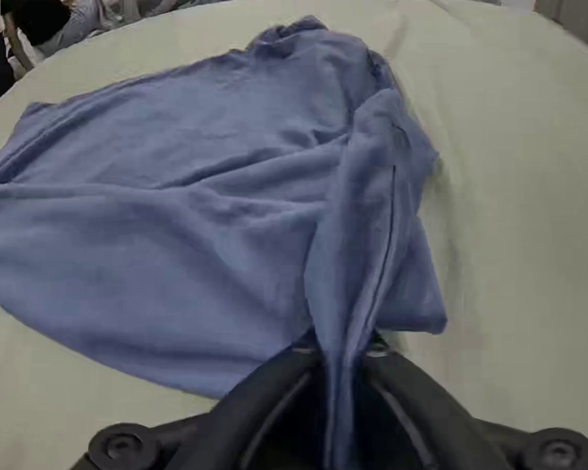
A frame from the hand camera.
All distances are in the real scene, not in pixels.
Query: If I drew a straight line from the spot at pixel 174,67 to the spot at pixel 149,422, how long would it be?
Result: They're about 43.4 cm apart.
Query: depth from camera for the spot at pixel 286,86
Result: Somewhere near 26.6 cm.
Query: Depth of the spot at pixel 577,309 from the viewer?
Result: Approximately 11.3 cm.
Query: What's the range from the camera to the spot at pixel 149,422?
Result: Somewhere near 12.7 cm.
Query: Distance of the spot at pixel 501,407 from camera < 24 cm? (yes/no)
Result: yes
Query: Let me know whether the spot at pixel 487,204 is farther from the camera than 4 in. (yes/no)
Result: yes
